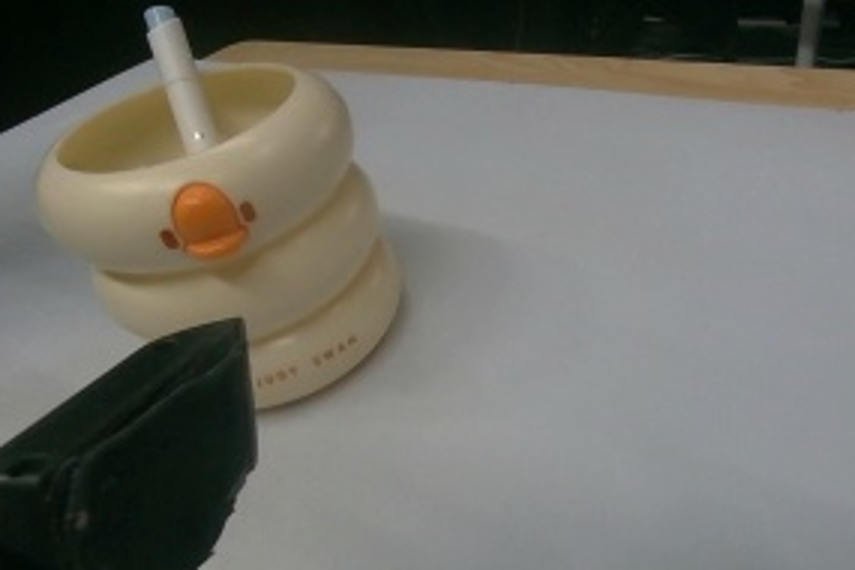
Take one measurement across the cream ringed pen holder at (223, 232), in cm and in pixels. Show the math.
Actual size ~ 9.3 cm
Opposite edges: (98, 285), (372, 195)
Size in the image = sqrt((372 - 98)**2 + (285 - 195)**2) = 288 px
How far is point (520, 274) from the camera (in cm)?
28.0
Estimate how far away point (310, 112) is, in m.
0.205
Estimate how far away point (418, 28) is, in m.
1.551
